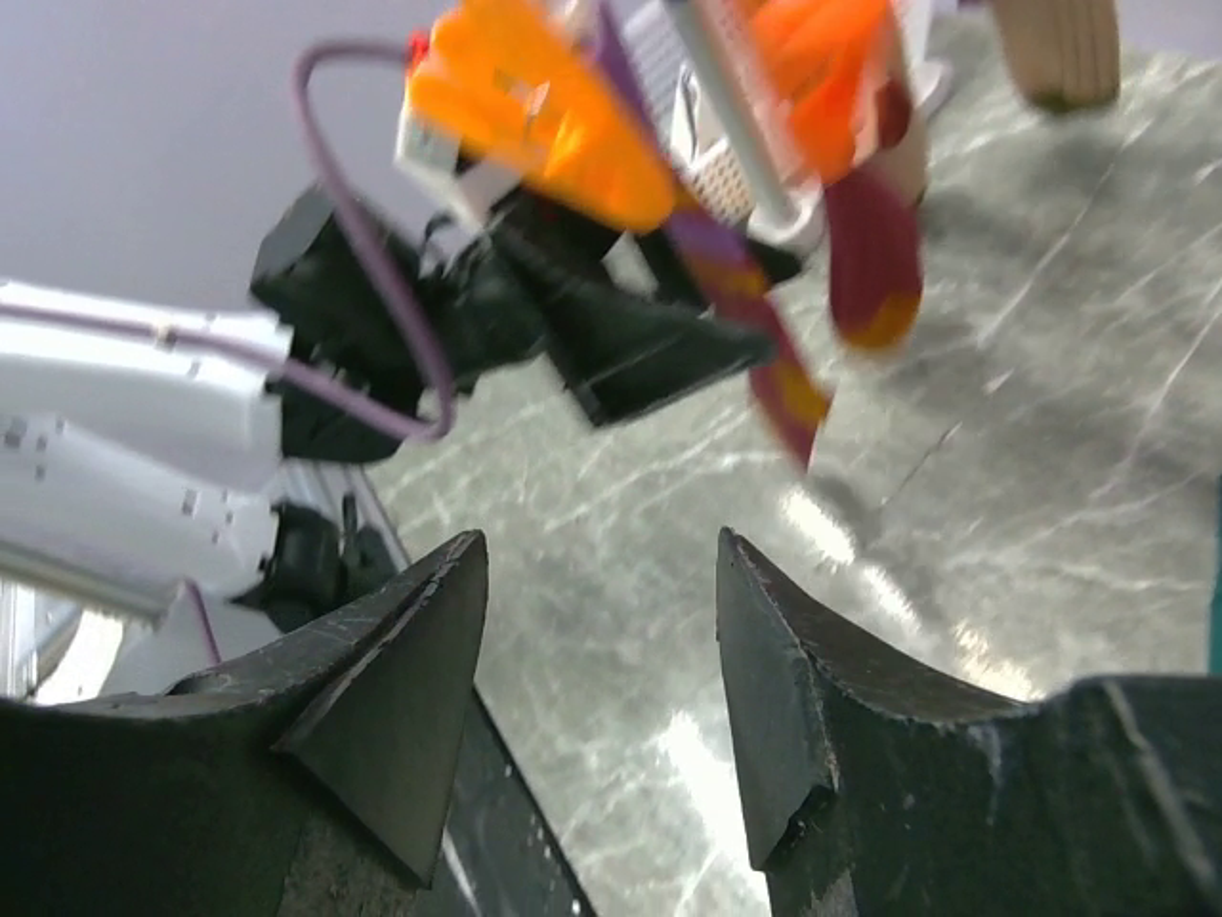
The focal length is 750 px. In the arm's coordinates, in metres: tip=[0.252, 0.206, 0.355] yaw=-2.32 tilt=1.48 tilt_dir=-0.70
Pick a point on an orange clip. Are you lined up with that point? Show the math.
Orange clip: pixel (503, 85)
Where the gripper would land, going straight down: (935, 805)
Gap right in the image ≈ -0.016 m
Gap up in the image ≈ 0.135 m
Image right, in the arm's axes = (cos(yaw), sin(yaw)) = (cos(-2.32), sin(-2.32)) = (-0.681, -0.732)
Image up, in the arm's axes = (-sin(yaw), cos(yaw)) = (0.732, -0.681)
Move = gap right × image right + gap up × image up = -0.016 × (-0.681, -0.732) + 0.135 × (0.732, -0.681) = (0.110, -0.080) m
Target = tip + move = (0.252, 0.206) + (0.110, -0.080) = (0.362, 0.126) m
Length of the move = √(0.110² + (-0.080)²) = 0.136 m
Lined up (within 0.02 m)? 0.136 ≥ 0.02, so no
